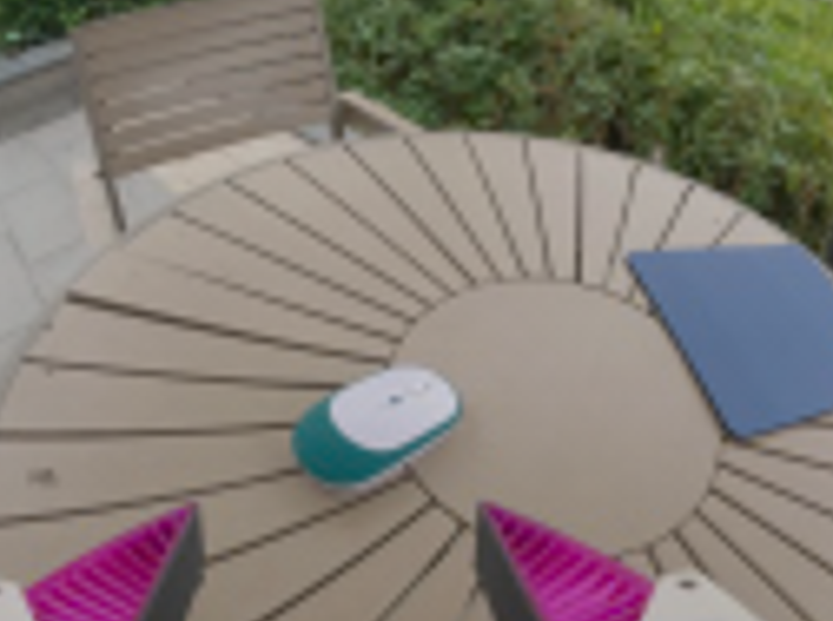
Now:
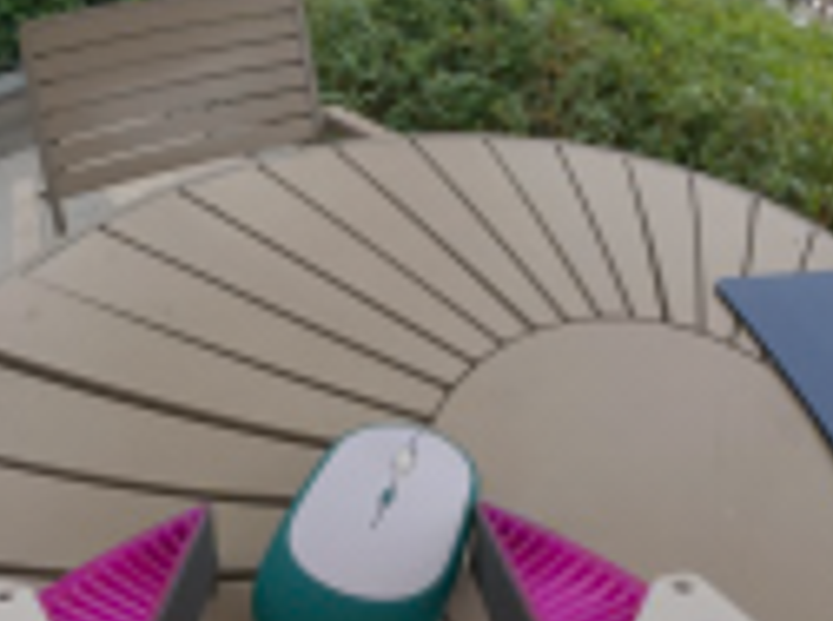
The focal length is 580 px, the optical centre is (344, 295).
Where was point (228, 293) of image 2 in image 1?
[270, 260]
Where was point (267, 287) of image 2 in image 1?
[297, 256]
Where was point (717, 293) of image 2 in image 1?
[625, 262]
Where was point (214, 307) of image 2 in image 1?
[262, 269]
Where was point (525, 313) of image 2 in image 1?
[473, 275]
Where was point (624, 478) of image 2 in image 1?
[521, 381]
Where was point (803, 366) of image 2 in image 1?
[684, 318]
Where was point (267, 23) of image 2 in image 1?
[289, 20]
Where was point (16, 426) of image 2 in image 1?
[135, 349]
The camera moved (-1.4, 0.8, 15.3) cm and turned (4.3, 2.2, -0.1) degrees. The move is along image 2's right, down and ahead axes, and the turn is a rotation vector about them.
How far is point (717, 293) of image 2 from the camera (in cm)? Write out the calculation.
Same point in image 1: (625, 262)
Lens distortion: too large to triangulate
Estimated depth: about 31.9 cm
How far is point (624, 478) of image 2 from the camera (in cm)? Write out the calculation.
Same point in image 1: (521, 381)
Lens distortion: too large to triangulate
Estimated depth: about 21.2 cm
